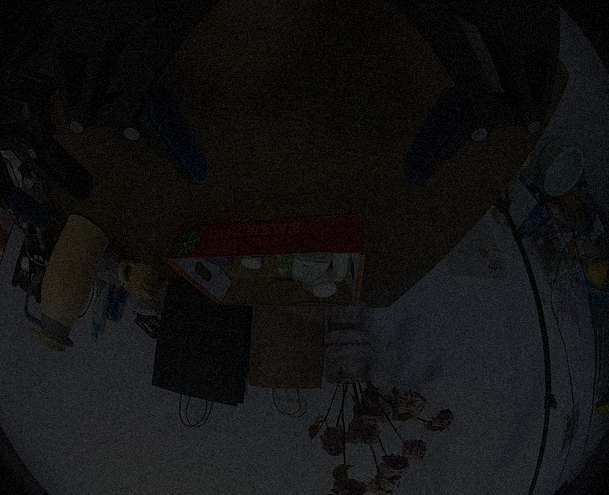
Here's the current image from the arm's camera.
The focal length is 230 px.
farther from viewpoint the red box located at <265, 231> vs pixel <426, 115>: The red box located at <265, 231>
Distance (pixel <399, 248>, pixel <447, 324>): 54 cm
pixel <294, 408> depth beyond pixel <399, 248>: 15 cm
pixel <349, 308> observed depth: 62 cm
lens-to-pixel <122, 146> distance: 23 cm
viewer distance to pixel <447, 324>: 73 cm
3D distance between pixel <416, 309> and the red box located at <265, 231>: 65 cm
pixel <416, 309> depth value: 75 cm
